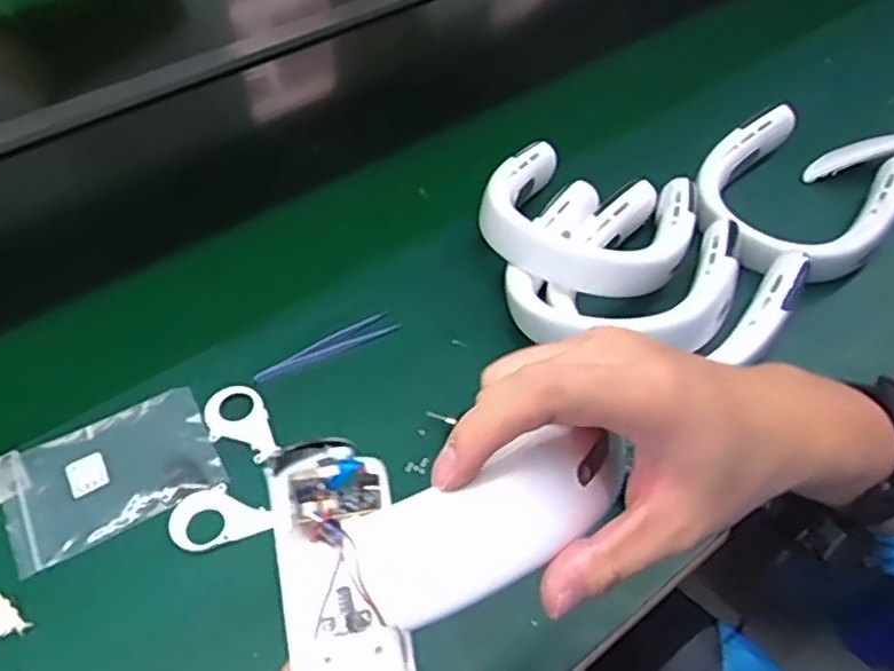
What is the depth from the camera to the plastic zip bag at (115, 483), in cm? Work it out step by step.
Opposite edges: (5, 522), (207, 432)
Physical size parallel to the image plane ≈ 16.7 cm
Size in the image = √((207 − 5)² + (522 − 432)²) = 221 px
Focal length ≈ 740 px
Depth = focal length × physical size / size in the image = 740 × 16.7 / 221 = 55.9 cm
